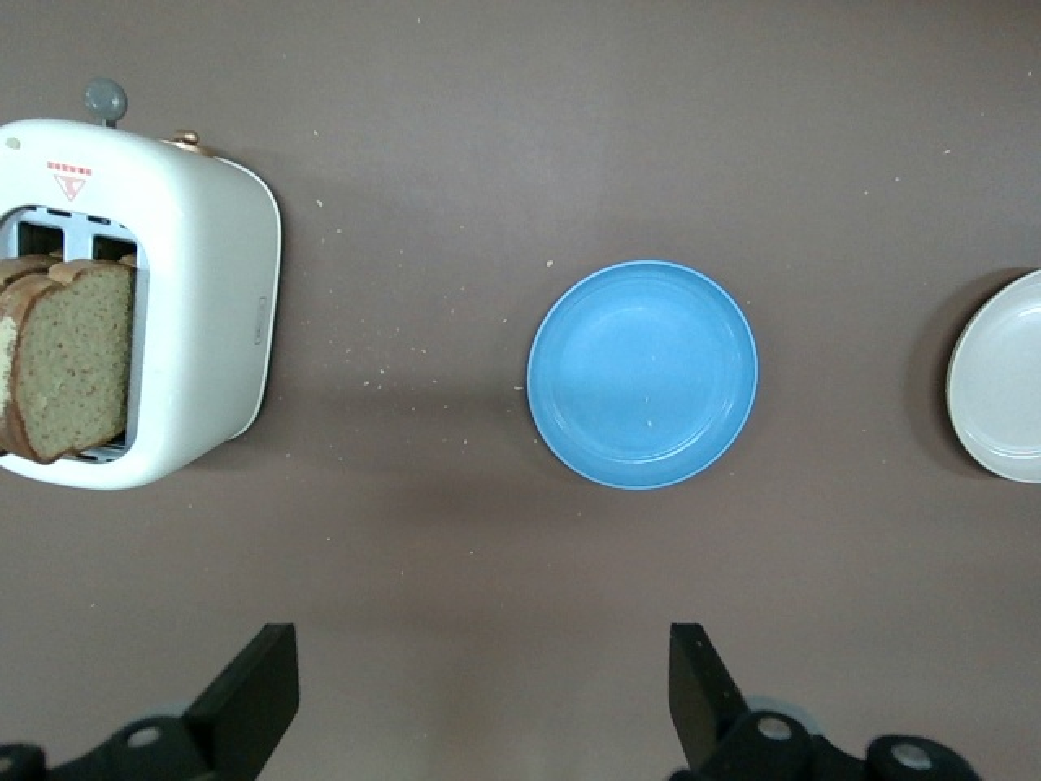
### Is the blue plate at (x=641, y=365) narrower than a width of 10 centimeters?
no

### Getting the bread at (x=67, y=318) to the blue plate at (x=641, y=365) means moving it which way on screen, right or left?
right

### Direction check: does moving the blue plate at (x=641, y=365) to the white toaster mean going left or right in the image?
left

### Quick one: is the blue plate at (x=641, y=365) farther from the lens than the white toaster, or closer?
farther

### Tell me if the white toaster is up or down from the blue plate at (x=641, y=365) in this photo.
up

